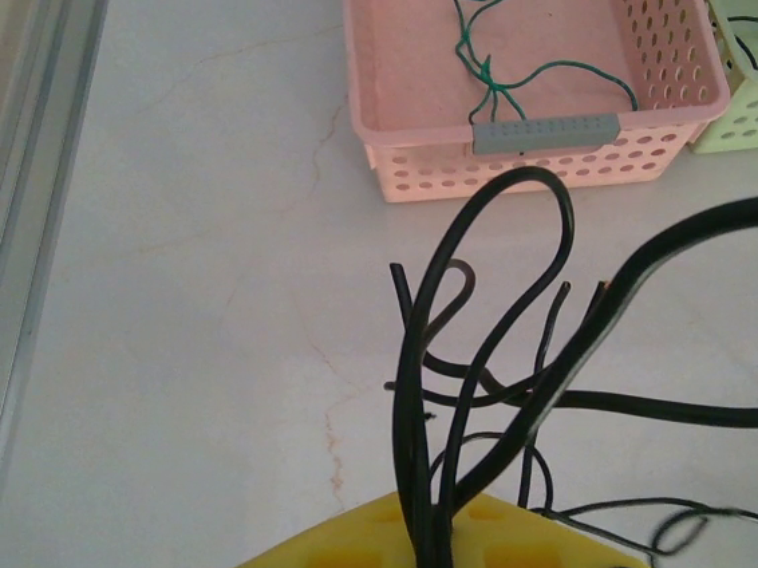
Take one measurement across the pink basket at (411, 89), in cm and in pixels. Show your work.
True size ~ 20.7 cm
Edge pixels: (350, 100), (727, 100)
Size in pixels = 727 - 350 = 377 px
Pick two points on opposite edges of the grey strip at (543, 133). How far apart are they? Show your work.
True size ~ 7.8 cm
Edge pixels: (475, 139), (619, 128)
Size in pixels = sqrt((619 - 475)**2 + (139 - 128)**2) = 144 px
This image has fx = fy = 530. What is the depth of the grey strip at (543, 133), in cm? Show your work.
Distance = focal length * true size / size in pixels = 530 * 7.8 / 144 = 28.7 cm
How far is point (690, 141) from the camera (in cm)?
31.6
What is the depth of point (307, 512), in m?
0.30
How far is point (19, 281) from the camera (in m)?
0.36
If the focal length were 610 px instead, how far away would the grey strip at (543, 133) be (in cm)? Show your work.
Distance = focal length * true size / size in pixels = 610 * 7.8 / 144 = 33.0 cm
